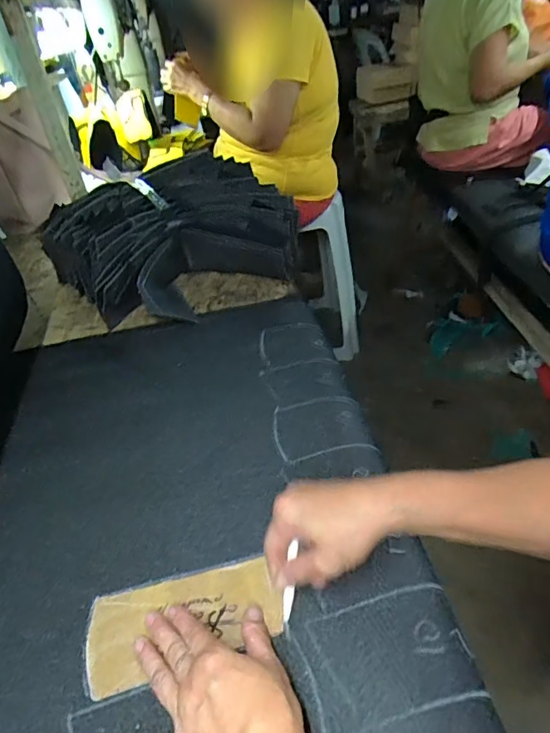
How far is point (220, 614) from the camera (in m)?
0.38
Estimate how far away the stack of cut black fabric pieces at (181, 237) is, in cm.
79.1
